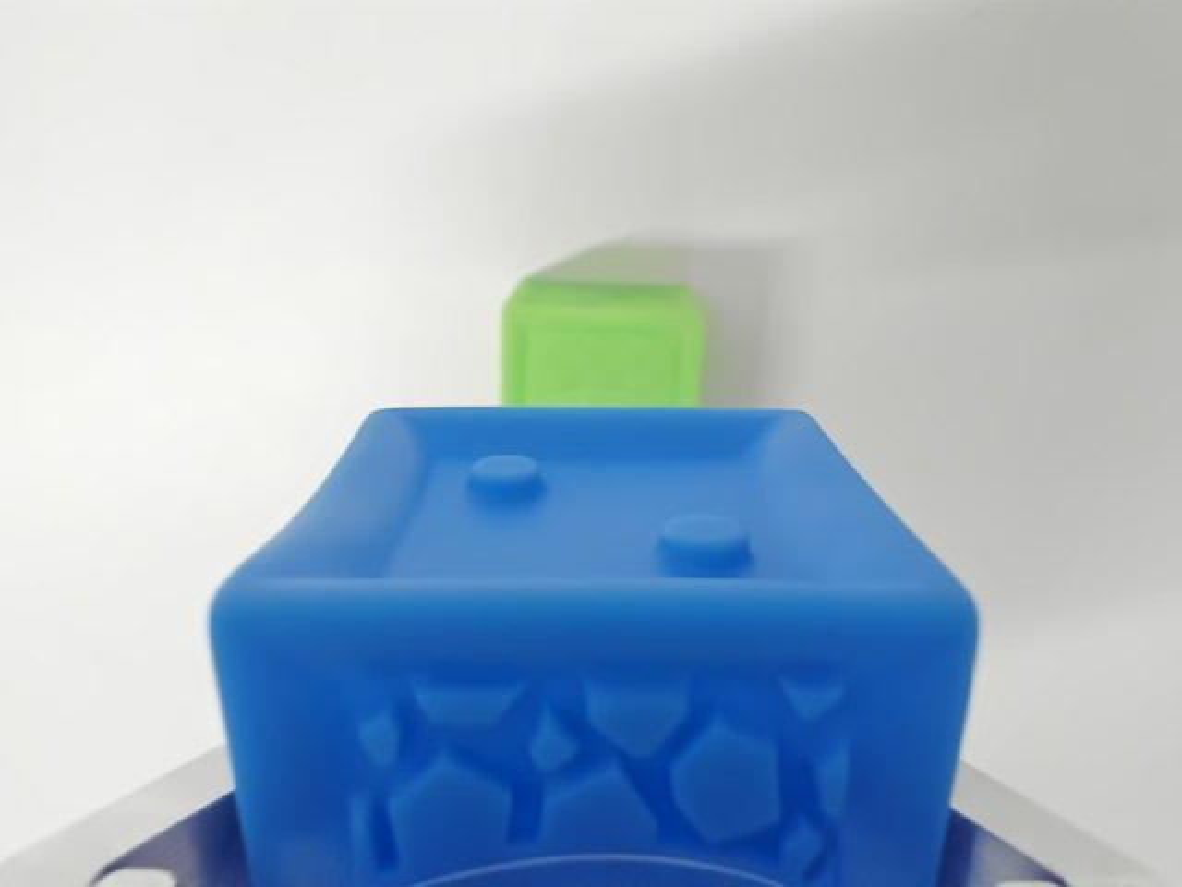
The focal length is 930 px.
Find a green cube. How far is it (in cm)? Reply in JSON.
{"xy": [584, 342], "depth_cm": 24.8}
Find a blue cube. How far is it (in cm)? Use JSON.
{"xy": [540, 636], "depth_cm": 6.9}
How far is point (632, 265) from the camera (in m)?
0.295
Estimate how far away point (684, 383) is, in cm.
25.1
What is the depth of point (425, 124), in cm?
28.4
